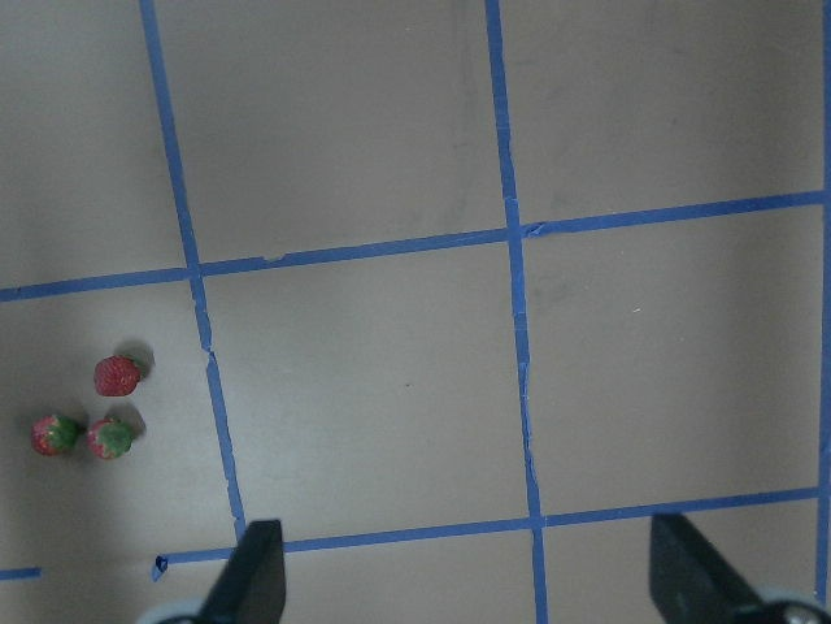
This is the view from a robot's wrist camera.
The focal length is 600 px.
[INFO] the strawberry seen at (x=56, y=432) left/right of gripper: left
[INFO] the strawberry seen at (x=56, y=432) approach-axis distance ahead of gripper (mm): 288
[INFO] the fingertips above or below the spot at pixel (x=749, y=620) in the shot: above
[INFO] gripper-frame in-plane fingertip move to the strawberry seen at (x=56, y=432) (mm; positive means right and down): (-290, 62)
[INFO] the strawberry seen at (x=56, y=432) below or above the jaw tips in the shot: above
